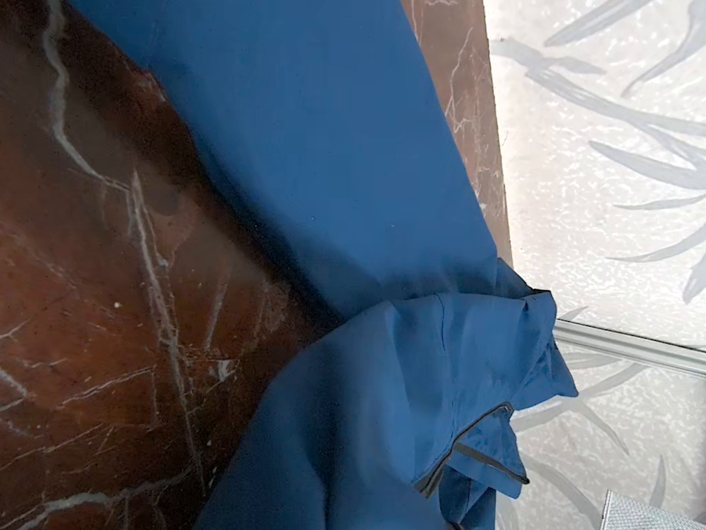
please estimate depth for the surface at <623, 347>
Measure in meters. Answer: 0.896 meters
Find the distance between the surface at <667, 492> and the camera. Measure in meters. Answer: 0.786 meters
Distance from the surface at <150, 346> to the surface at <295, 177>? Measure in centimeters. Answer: 8.6 centimeters
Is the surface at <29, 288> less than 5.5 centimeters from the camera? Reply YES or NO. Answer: NO
